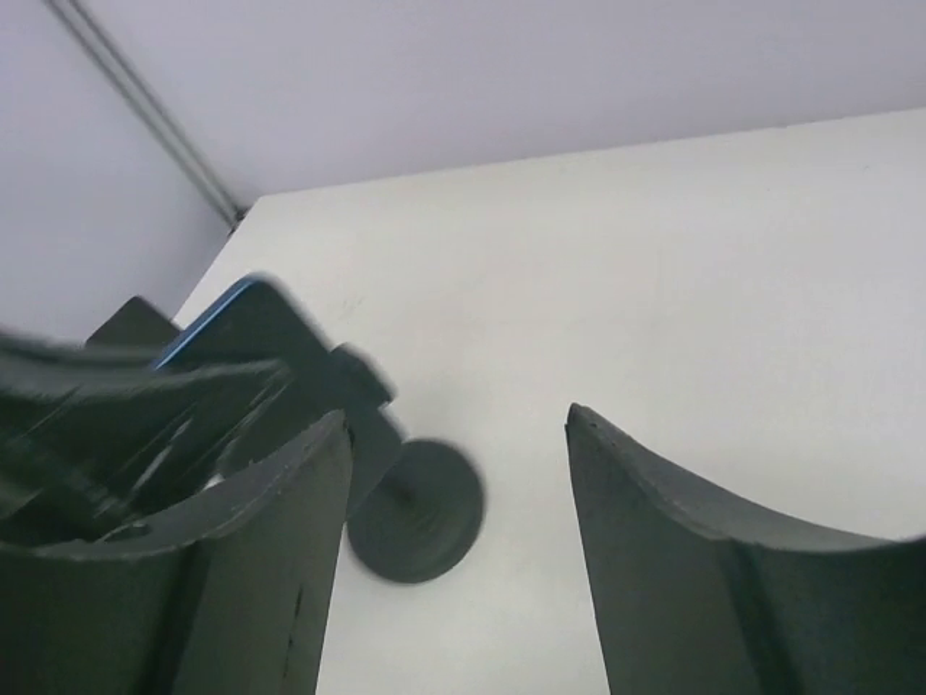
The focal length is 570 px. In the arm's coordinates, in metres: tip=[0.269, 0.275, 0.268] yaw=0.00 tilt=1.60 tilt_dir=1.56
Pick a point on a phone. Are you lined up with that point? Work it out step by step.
Phone: at (232, 316)
Spot straight below the gripper: (608, 653)
Offset right in the image ≈ -0.098 m
Offset up in the image ≈ 0.075 m
Image right, in the arm's axes = (cos(yaw), sin(yaw)) = (cos(0.00), sin(0.00)) = (1.000, 0.000)
Image up, in the arm's axes = (-sin(yaw), cos(yaw)) = (0.000, 1.000)
Move = offset right * image right + offset up * image up = -0.098 * (1.000, 0.000) + 0.075 * (0.000, 1.000) = (-0.098, 0.075) m
New position = tip + move = (0.269, 0.275) + (-0.098, 0.075) = (0.171, 0.350) m
Length of the move = sqrt((-0.098)^2 + 0.075^2) = 0.123 m
Lined up (within 0.02 m)? 0.123 >= 0.02, so no
